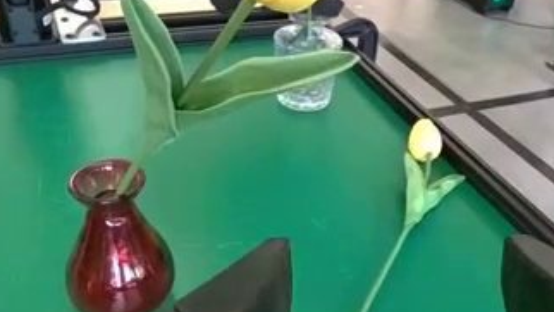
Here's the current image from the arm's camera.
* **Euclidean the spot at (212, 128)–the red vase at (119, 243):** 25 cm
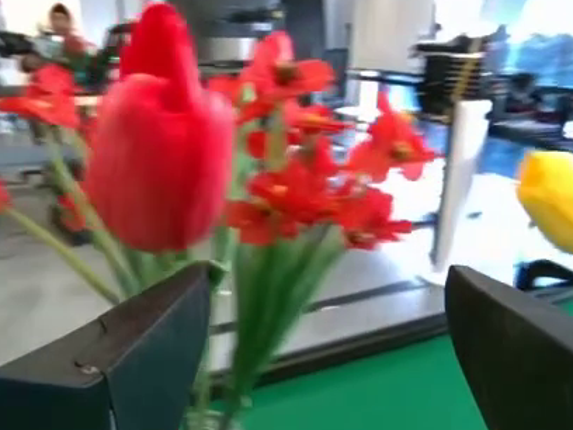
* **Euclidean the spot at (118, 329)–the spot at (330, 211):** 13 cm
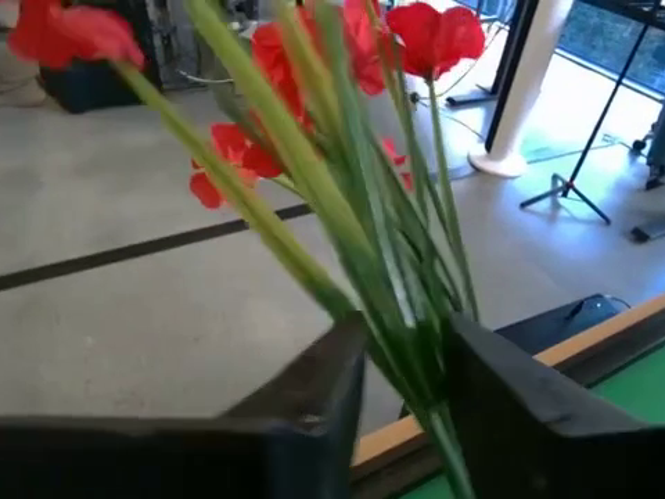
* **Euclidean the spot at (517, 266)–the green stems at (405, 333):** 179 cm
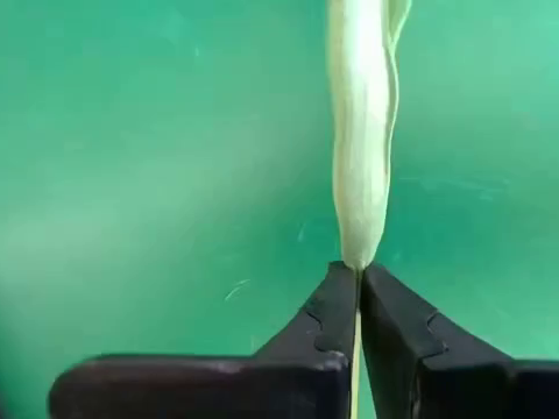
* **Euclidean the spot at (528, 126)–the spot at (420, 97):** 4 cm
